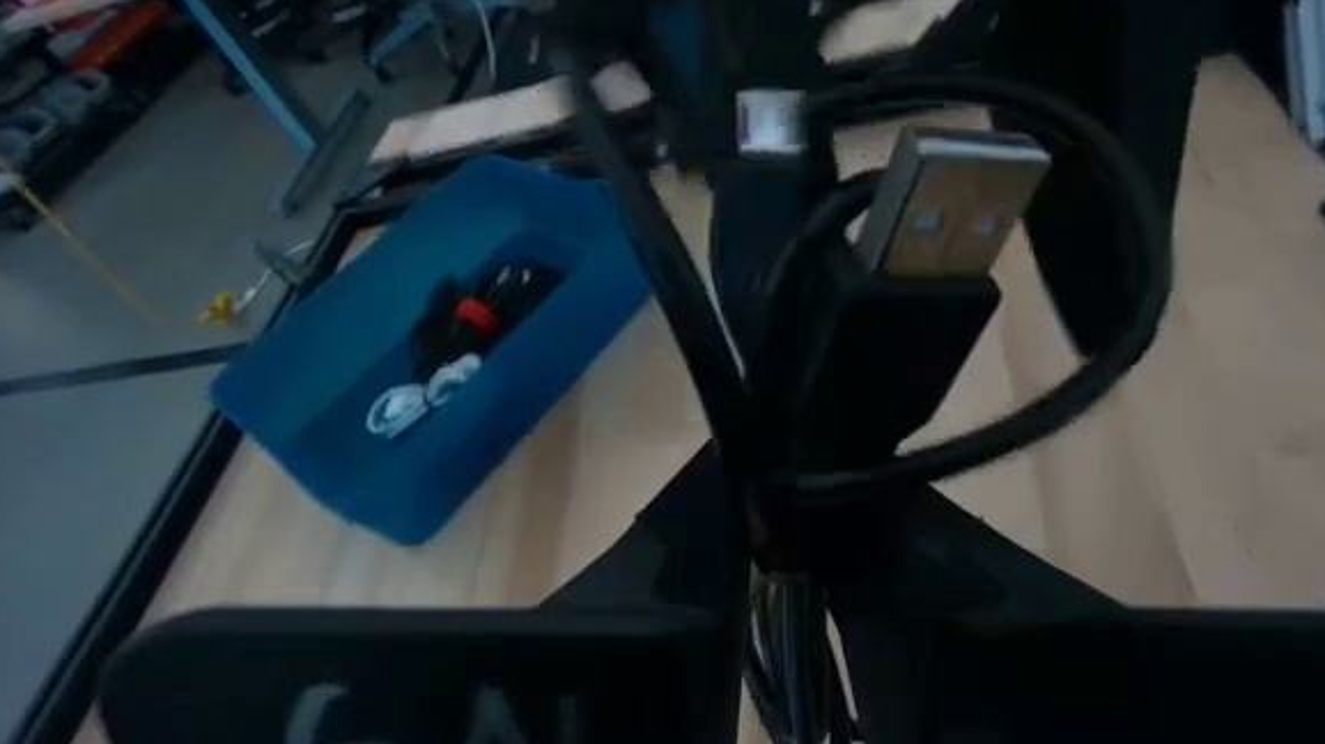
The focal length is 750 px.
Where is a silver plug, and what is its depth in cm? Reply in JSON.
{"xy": [947, 198], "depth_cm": 7.2}
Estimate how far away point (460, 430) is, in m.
0.421
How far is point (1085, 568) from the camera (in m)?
0.324
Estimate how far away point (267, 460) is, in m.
0.519
